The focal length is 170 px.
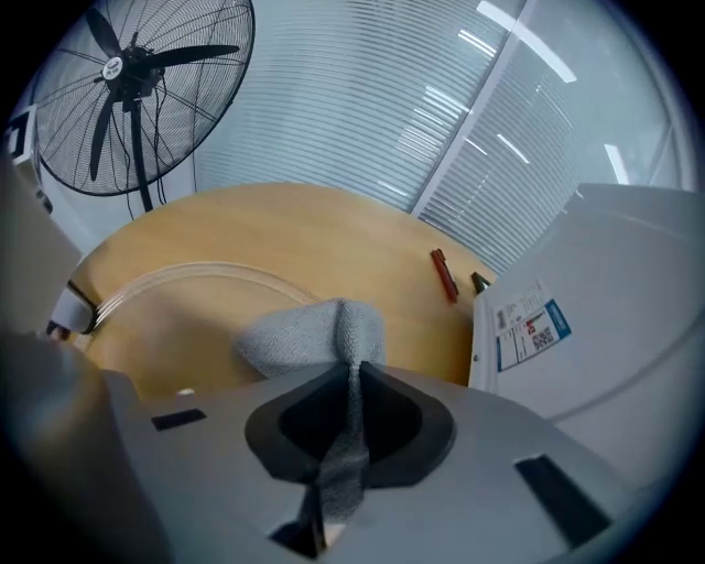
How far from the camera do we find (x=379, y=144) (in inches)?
17.41

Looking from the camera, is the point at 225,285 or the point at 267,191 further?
the point at 267,191

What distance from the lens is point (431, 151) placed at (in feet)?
1.385

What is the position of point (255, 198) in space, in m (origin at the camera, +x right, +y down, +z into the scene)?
(-0.164, -0.139, 0.240)

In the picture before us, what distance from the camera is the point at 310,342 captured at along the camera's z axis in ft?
0.387

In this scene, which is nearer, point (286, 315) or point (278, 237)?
point (286, 315)

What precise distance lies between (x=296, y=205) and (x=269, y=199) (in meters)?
0.049

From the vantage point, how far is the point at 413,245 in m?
0.324

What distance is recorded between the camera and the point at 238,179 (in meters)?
0.570

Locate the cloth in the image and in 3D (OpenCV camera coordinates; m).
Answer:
[314, 335], at (-0.029, 0.041, 0.120)

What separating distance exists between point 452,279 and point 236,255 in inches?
12.67

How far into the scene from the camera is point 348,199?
375 millimetres

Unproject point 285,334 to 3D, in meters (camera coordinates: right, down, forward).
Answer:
(-0.051, 0.041, 0.119)

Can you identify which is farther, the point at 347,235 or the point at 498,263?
the point at 498,263

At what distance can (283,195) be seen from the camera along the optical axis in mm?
279

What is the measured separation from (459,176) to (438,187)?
0.266 feet

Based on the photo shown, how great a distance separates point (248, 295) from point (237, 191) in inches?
9.41

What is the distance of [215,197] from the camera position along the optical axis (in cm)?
20.6
